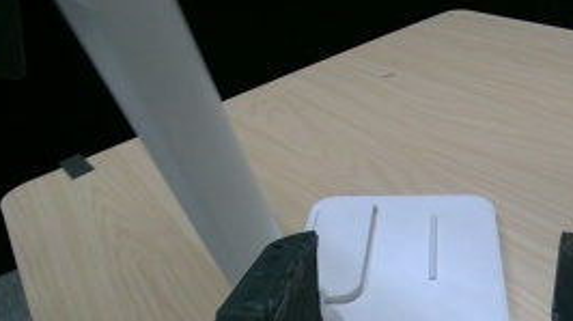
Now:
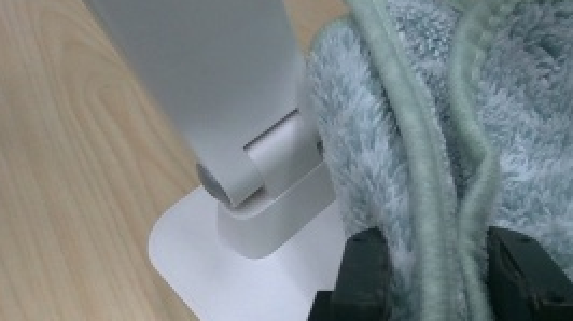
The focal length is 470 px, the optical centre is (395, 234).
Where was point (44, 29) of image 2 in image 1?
[103, 221]
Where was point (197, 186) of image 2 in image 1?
out of view
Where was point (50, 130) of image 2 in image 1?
[105, 291]
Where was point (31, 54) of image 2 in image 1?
[94, 240]
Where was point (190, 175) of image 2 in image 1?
[193, 318]
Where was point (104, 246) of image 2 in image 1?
out of view
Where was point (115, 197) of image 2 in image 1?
out of view
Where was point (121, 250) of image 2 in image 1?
out of view
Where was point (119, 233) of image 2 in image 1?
out of view
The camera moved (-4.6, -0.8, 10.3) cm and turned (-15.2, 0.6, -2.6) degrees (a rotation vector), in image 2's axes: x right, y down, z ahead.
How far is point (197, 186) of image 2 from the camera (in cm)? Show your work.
Same point in image 1: out of view, so can't triangulate
Estimated depth ≈ 17.3 cm
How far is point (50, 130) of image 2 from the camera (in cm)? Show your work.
Same point in image 1: (105, 291)
Lens distortion: small
With the camera's turn undone = (105, 291) rotated by (15.2, -0.6, 2.6) degrees = (97, 152)
Parallax in x = 97 - 50 = 47 px
Pixels from centre = 97 - 395 = -298 px
Depth = (focal length * move right - pixels from centre * move ahead) / parallax = (470 * (-4.6) - (-298) * 10.3) / 47 = (-2162 - (-3069.4)) / 47 = 907.4 / 47 = 19.3 cm
